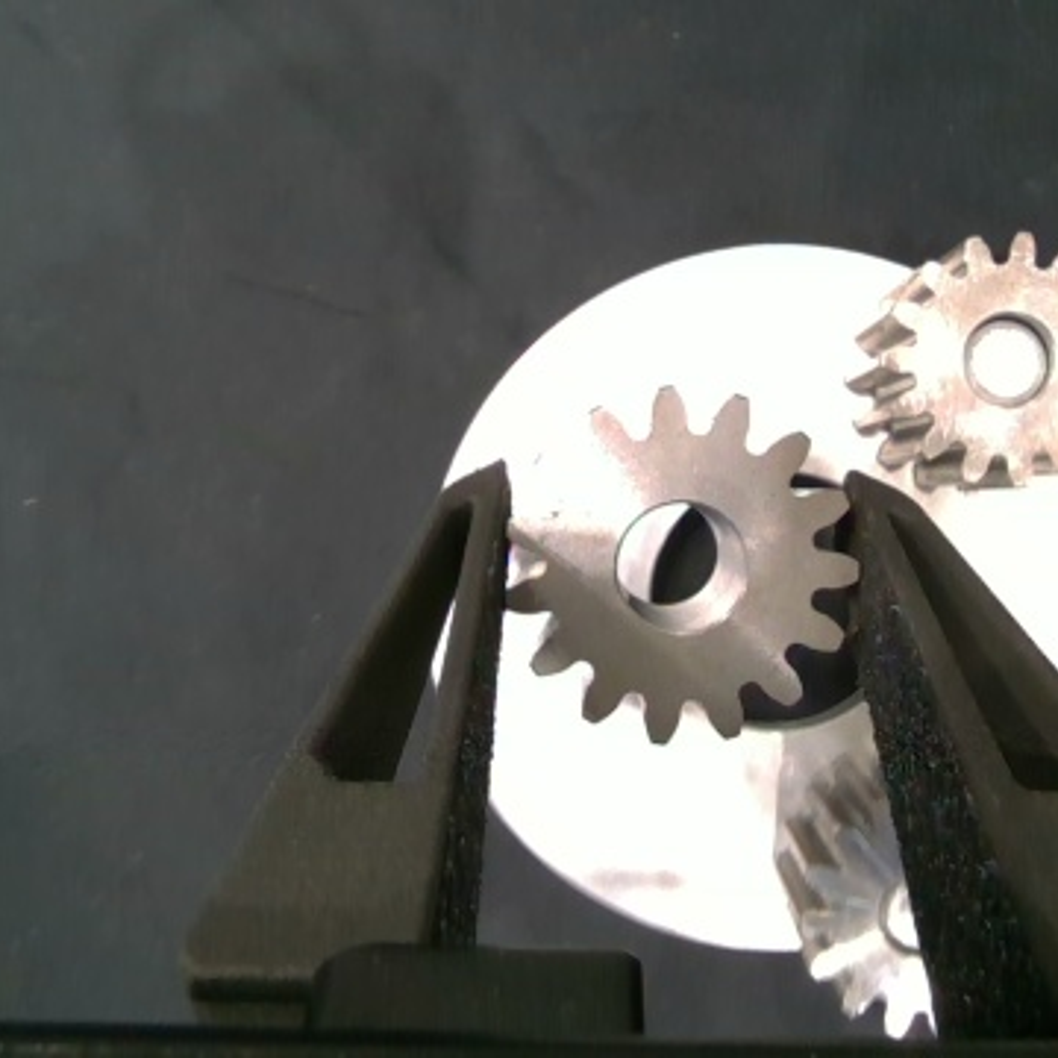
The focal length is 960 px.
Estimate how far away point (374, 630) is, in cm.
9.2
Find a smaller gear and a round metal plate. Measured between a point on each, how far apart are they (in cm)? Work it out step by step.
Smaller gear: at (839, 853), depth ≈ 16.4 cm
Round metal plate: at (636, 812), depth ≈ 18.3 cm
Gap in the image plane ≈ 3.4 cm
Depth gap = 18.3 - 16.4 = 1.9 cm
Distance = √(gap in the image plane² + depth gap²) = √(3.4² + 1.9²) = 3.9 cm
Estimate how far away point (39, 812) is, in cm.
19.4
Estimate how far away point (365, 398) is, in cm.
19.2
